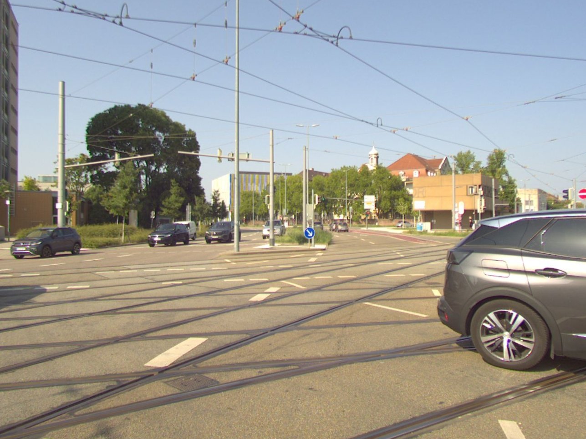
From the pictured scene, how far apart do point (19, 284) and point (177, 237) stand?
2282 centimetres

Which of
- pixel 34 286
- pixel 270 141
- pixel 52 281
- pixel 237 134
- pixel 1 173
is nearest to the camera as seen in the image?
pixel 34 286

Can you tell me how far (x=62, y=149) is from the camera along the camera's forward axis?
2897cm

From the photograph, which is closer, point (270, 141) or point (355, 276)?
point (355, 276)

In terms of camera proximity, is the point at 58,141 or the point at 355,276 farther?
the point at 58,141

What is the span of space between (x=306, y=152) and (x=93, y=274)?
24.3 m

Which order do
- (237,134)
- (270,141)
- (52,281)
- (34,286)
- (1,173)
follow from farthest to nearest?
(1,173)
(270,141)
(237,134)
(52,281)
(34,286)

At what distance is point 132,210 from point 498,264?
35.7 meters

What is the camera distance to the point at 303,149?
35.0 m

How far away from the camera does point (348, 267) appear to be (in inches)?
544

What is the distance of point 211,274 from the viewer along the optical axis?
12.1 metres

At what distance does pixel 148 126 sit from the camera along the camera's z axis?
68336 millimetres

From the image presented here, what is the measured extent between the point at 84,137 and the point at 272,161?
53.7 meters

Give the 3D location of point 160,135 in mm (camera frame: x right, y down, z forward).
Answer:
(-21612, -13250, 72393)

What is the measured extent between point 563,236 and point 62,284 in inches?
384

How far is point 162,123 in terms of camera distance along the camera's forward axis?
72.3 metres

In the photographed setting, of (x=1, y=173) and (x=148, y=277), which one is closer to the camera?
(x=148, y=277)

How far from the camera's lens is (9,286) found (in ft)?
31.9

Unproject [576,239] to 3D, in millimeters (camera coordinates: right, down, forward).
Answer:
(2595, 180, 4315)

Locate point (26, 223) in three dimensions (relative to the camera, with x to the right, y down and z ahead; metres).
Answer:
(-30.24, 0.39, 50.04)

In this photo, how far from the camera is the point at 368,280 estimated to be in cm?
1054

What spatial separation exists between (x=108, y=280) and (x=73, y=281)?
798 mm

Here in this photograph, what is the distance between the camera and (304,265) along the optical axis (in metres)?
15.0
